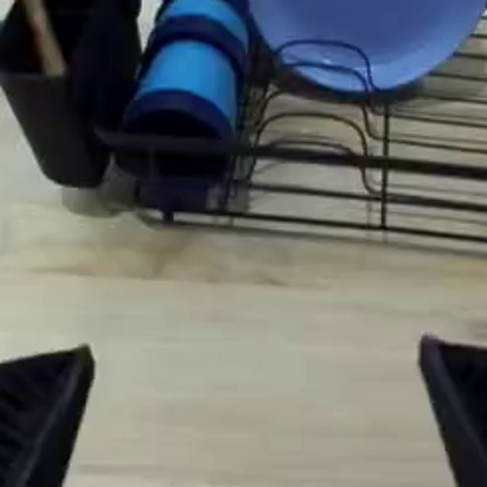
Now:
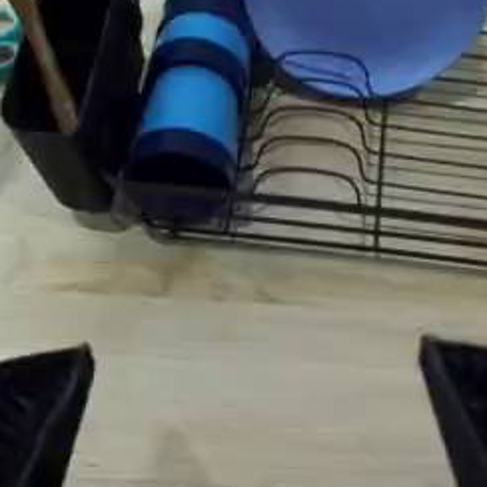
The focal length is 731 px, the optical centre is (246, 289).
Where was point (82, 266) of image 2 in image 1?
[69, 249]
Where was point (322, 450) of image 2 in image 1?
[329, 434]
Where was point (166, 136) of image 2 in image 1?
[165, 97]
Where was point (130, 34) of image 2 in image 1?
[127, 15]
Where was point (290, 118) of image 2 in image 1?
[290, 121]
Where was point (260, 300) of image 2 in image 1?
[259, 282]
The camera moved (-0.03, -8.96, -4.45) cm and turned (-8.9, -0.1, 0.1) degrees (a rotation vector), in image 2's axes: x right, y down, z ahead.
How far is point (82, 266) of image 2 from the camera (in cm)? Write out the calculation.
In image 1: (69, 249)
Lens distortion: small
With the camera's turn undone = (69, 249) rotated by (8.9, 0.1, -0.1) degrees = (66, 134)
Shift in y = 134 - 266 = -132 px
Pixels from centre = 134 - 289 = -155 px
Depth = (focal length × move down - pixels from centre × move ahead) / shift = (731 × (-8.96) - (-155) × (-4.45)) / (-132) = (-6549.76 - 689.75) / (-132) = -7239.51 / (-132) = 54.8 cm
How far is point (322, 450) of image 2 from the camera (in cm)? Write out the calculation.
In image 1: (329, 434)
Lens distortion: small
With the camera's turn undone = (329, 434) rotated by (8.9, 0.1, -0.1) degrees = (329, 318)
Shift in y = 318 - 450 = -132 px
Pixels from centre = 318 - 289 = 29 px
Depth = (focal length × move down - pixels from centre × move ahead) / shift = (731 × (-8.96) - 29 × (-4.45)) / (-132) = (-6549.76 - (-129.05)) / (-132) = -6420.71 / (-132) = 48.6 cm
